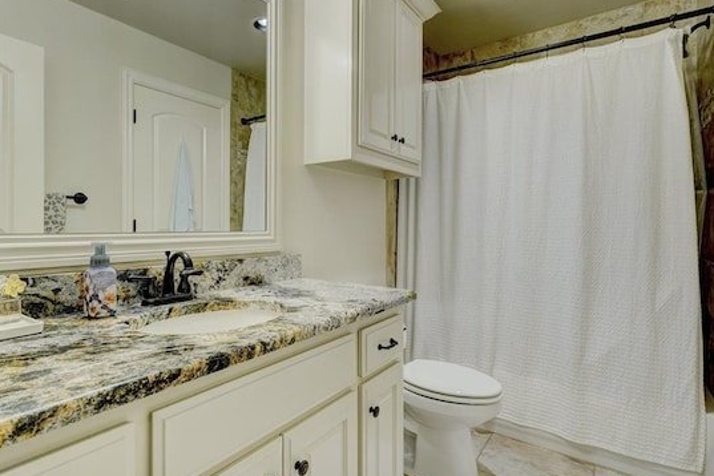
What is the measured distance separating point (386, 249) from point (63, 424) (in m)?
1.92

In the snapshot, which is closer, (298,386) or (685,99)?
(298,386)

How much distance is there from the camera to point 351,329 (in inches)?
42.8

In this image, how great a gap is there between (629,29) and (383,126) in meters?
1.20

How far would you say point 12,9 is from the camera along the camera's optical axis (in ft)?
2.95

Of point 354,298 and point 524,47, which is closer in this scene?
point 354,298

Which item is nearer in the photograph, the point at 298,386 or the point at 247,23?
the point at 298,386

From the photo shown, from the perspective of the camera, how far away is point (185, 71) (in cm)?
128

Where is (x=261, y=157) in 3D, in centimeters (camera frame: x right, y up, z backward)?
(-37, 31, -151)

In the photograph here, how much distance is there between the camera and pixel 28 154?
0.93 m

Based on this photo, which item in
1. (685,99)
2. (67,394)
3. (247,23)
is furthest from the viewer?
(685,99)

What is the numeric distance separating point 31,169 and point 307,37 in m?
1.12

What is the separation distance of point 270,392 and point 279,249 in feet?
2.65

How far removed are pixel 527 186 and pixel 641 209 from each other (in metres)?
0.47

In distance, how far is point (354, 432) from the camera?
110 centimetres

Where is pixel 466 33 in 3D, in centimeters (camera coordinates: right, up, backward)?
(68, 129, -256)

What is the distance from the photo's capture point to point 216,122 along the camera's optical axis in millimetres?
1380

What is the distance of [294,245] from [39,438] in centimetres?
117

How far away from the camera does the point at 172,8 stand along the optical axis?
1237 mm

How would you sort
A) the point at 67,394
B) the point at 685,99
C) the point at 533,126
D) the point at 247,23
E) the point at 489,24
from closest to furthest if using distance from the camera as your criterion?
1. the point at 67,394
2. the point at 247,23
3. the point at 685,99
4. the point at 533,126
5. the point at 489,24

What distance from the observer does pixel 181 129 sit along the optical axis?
128cm

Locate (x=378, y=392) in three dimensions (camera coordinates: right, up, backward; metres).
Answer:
(0.06, -0.45, -1.20)

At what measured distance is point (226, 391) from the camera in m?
0.72
